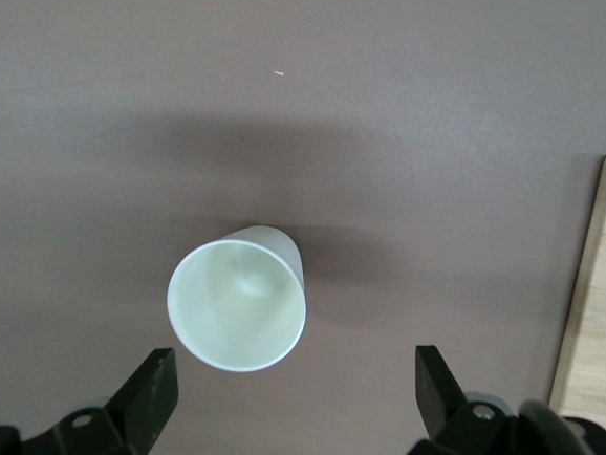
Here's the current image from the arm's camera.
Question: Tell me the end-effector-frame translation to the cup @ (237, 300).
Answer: 1.9 inches to the left, 0.8 inches down, 4.8 inches forward

